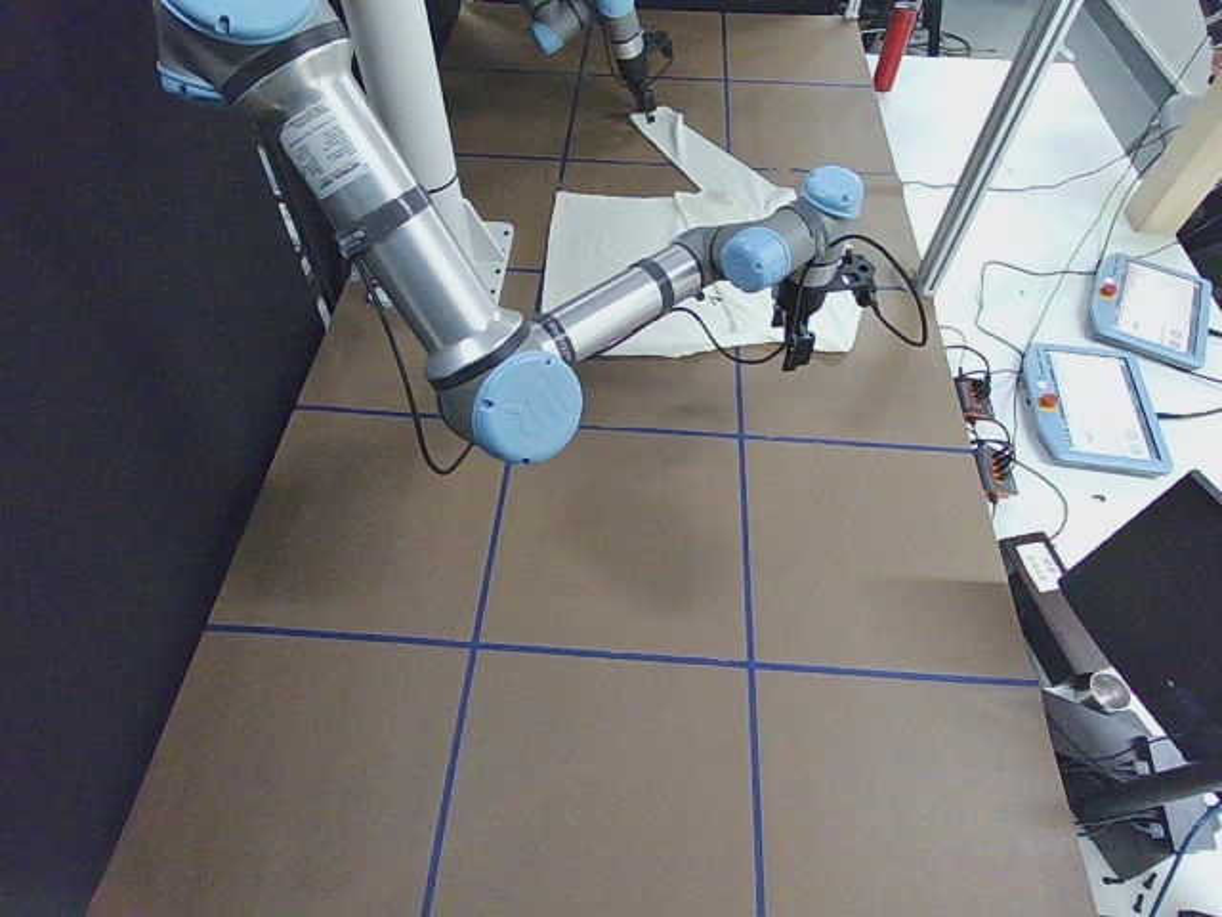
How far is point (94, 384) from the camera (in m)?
0.839
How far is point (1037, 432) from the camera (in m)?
1.350
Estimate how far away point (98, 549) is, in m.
0.867
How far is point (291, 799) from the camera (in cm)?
90.7
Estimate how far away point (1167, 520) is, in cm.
82.5
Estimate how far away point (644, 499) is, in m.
1.158
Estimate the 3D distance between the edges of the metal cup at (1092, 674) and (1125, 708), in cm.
5.9
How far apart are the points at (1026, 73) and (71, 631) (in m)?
1.508
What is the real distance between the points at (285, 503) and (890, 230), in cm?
134.7
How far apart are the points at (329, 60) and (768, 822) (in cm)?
94.9
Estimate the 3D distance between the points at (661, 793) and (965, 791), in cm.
39.2
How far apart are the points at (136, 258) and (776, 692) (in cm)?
101.4
